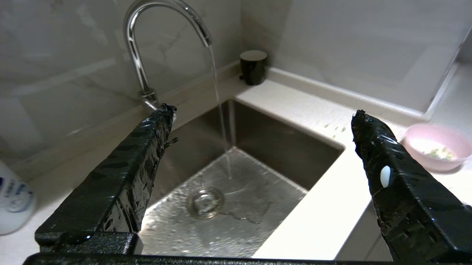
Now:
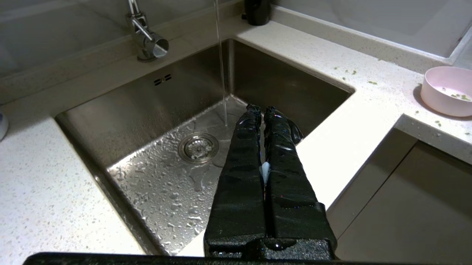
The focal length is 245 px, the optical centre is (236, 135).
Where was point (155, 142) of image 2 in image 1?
[164, 199]
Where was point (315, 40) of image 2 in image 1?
[306, 97]
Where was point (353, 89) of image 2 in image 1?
[343, 147]
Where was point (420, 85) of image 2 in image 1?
[404, 139]
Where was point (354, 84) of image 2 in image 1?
[344, 141]
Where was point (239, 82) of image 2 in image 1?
[240, 135]
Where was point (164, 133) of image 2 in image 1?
[173, 189]
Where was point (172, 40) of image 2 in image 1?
[178, 105]
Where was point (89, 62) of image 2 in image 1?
[106, 133]
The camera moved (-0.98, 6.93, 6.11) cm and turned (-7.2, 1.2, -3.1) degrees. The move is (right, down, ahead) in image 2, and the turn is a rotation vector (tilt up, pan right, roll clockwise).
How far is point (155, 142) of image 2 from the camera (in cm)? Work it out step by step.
Match in image 1: (164, 199)
Lens distortion: small
With the camera's turn undone = (164, 199) rotated by (7.2, -1.2, 3.1) degrees = (158, 163)
Disparity in y = 163 - 142 = 21 px
Pixels from centre = 163 - 135 = 28 px
Depth = (focal length * move down - pixels from centre * move ahead) / disparity = (245 * 6.93 - 28 * 6.11) / 21 = (1697.85 - 171.08) / 21 = 1526.77 / 21 = 72.7 cm
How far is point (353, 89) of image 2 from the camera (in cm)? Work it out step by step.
Match in image 1: (343, 147)
Lens distortion: small
With the camera's turn undone = (343, 147) rotated by (7.2, -1.2, 3.1) degrees = (337, 122)
Disparity in y = 122 - 89 = 33 px
Pixels from centre = 122 - 135 = -13 px
Depth = (focal length * move down - pixels from centre * move ahead) / disparity = (245 * 6.93 - (-13) * 6.11) / 33 = (1697.85 - (-79.43)) / 33 = 1777.28 / 33 = 53.9 cm
